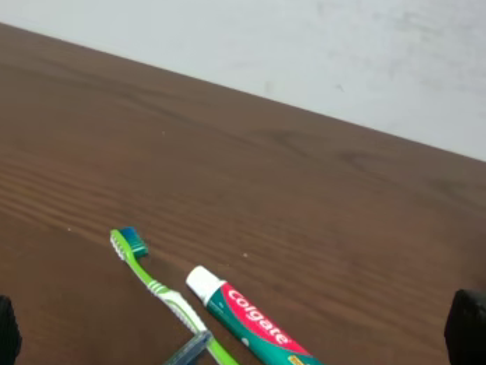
Q1. To stop the toothpaste tube at x=253, y=329 from being pushed sideways into the green toothbrush at x=129, y=245, which side of the toothpaste tube at x=253, y=329 should a stopper go on, right or left, as the camera sees it? Format: JSON
A1. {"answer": "left"}

Q2. If the green toothbrush at x=129, y=245 shifted slightly left in the frame, would the horizontal distance between the green toothbrush at x=129, y=245 and the toothpaste tube at x=253, y=329 shrink? Format: JSON
A2. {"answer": "no"}

